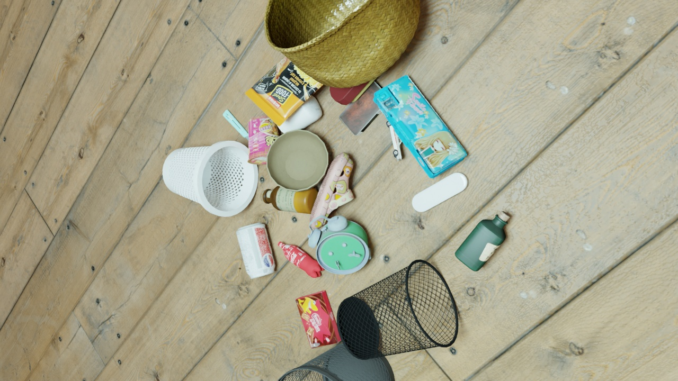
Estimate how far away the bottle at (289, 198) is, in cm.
123.5
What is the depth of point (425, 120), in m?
1.03
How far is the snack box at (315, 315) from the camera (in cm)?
124.2
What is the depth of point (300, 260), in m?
1.23
